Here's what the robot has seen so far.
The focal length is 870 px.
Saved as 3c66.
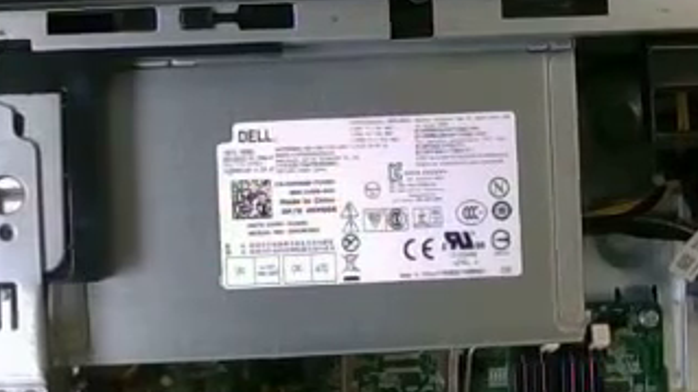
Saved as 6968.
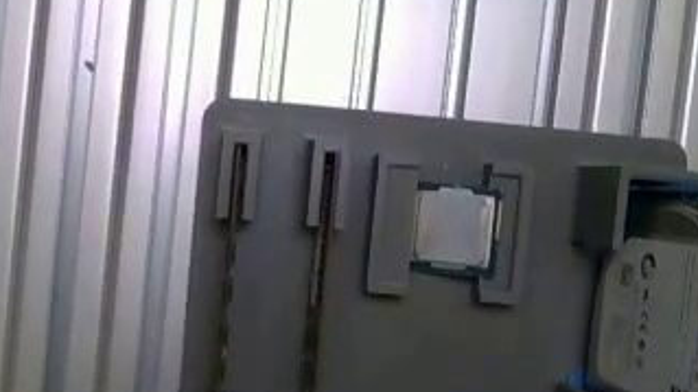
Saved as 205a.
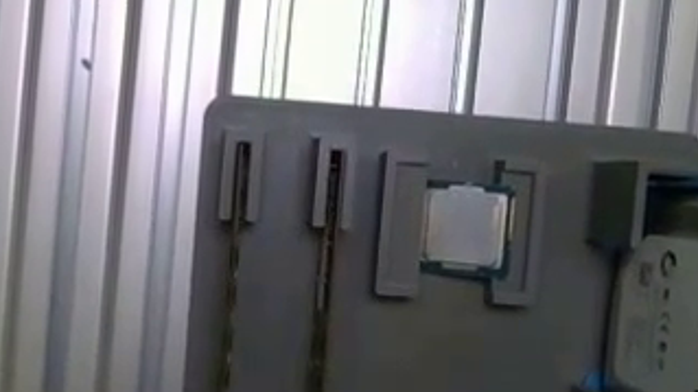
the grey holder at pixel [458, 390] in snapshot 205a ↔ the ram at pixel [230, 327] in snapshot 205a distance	10 cm.
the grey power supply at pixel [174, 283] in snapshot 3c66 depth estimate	22 cm.
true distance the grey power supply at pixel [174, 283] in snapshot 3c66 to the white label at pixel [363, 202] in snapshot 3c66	5 cm.
